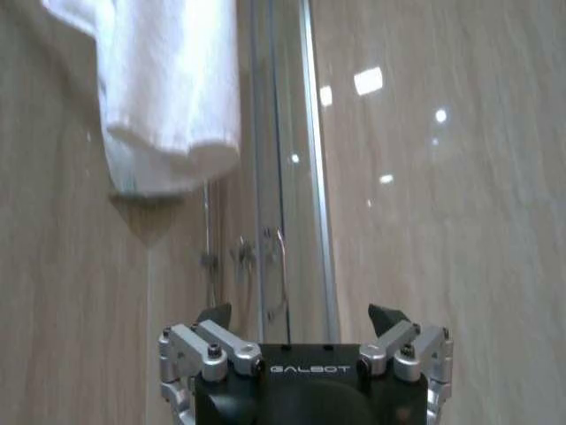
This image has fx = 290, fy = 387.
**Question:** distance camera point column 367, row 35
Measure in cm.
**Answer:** 100.5 cm

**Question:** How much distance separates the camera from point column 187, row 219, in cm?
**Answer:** 119.6 cm

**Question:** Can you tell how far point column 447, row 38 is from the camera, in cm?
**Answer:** 90.4 cm

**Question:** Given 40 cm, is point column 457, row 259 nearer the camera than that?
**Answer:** no

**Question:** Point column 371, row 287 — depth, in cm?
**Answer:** 88.6 cm

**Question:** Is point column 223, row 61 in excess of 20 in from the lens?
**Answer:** no

